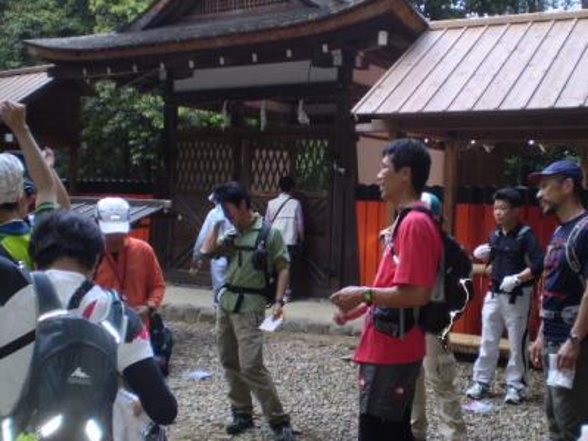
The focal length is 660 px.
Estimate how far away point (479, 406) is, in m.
5.408
